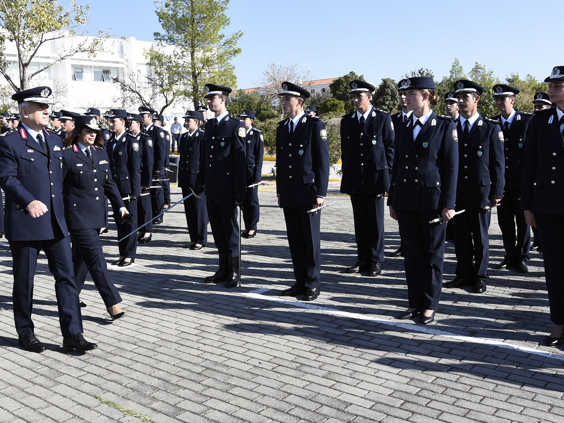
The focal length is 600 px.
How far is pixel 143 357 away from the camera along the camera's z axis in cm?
498

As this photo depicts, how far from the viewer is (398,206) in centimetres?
584

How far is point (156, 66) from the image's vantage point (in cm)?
3110

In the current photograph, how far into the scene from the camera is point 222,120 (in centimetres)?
741

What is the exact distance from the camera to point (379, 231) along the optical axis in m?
7.89

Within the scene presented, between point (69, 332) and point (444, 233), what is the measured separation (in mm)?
3452

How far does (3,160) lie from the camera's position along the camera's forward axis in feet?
15.5

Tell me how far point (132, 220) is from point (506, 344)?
3608 millimetres

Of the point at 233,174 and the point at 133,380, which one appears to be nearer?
the point at 133,380

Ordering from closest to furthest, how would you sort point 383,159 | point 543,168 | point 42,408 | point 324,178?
1. point 42,408
2. point 543,168
3. point 324,178
4. point 383,159

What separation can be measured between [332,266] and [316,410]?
439cm

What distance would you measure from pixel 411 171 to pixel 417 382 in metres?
2.08

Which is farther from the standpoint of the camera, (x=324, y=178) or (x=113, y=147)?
(x=113, y=147)

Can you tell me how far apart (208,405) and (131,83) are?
157 ft

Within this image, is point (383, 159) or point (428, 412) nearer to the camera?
point (428, 412)

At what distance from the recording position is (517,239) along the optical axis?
8.14m

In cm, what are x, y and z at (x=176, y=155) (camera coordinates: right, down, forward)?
(-433, -231, 2403)

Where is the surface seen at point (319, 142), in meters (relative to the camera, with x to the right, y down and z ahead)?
(0.40, -0.76, 6.55)

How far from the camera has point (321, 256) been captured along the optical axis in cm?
907

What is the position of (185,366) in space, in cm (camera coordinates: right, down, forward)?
(-77, 124, 478)

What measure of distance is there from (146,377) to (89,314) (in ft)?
6.22

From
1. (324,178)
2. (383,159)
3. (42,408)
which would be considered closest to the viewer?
(42,408)

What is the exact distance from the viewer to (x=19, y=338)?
5134 millimetres
